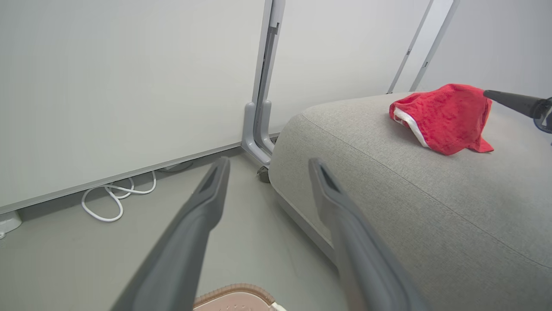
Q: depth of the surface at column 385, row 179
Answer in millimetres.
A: about 360mm
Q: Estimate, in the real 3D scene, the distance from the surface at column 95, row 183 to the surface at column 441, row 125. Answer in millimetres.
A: about 820mm
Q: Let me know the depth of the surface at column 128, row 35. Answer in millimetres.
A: about 438mm
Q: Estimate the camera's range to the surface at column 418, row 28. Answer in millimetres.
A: about 1191mm
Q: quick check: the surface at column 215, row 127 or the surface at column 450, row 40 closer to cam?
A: the surface at column 215, row 127
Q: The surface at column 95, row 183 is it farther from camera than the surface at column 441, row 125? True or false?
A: true
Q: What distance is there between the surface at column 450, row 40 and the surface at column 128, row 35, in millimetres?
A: about 1454mm
